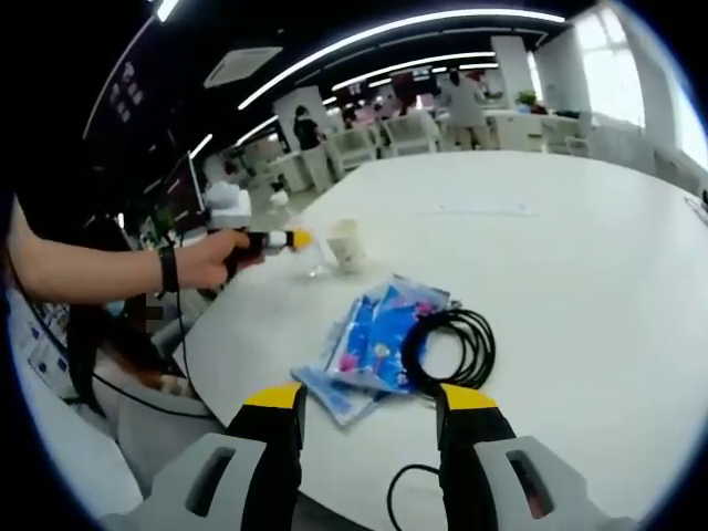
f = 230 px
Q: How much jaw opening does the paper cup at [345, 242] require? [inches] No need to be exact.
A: 2
